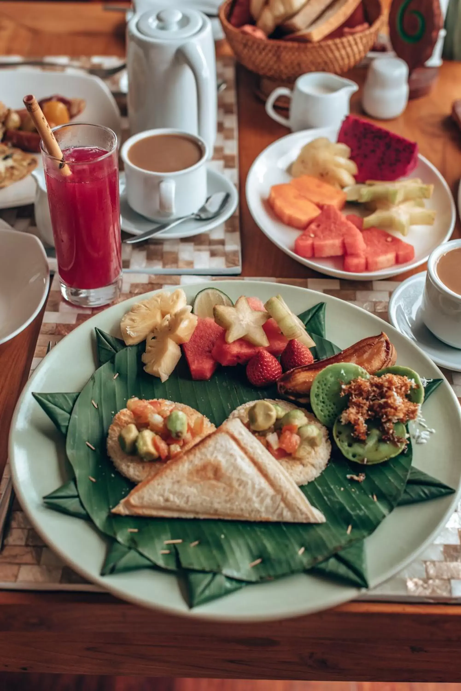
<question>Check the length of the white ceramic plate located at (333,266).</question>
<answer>Best guess, 20.6 centimetres.</answer>
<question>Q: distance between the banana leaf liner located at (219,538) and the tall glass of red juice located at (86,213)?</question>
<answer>About 29.9 centimetres.</answer>
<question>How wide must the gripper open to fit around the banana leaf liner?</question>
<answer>Maybe 24.6 centimetres.</answer>
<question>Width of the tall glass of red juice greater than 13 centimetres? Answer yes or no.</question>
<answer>No.</answer>
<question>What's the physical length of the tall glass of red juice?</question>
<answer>I'd say 15.0 centimetres.</answer>
